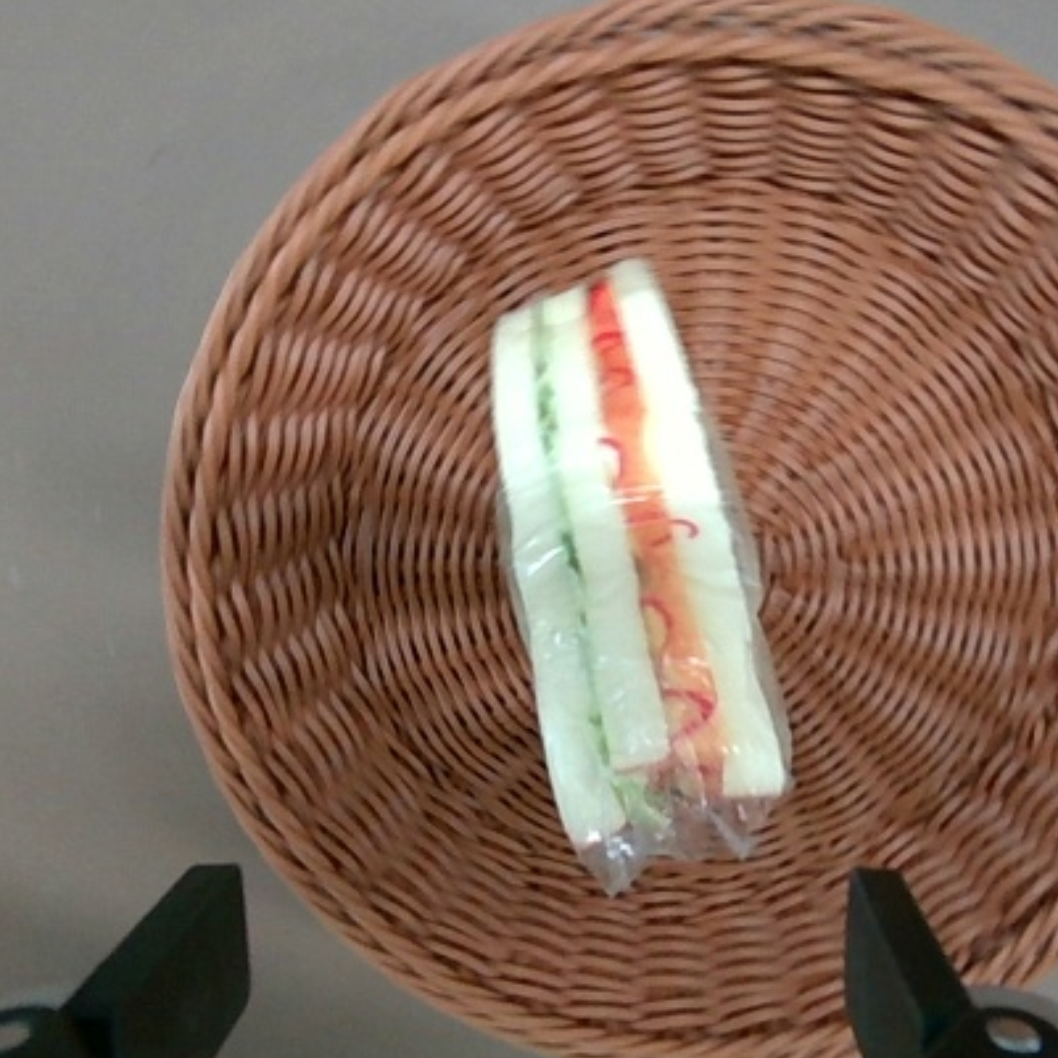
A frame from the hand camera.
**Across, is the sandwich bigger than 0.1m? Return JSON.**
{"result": false}

